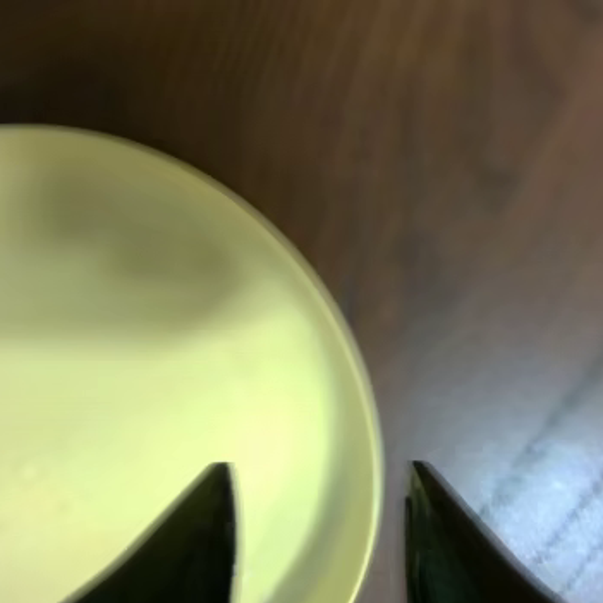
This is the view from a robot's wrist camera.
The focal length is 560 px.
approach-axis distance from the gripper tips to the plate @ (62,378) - 2.7 inches
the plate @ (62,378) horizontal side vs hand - Left
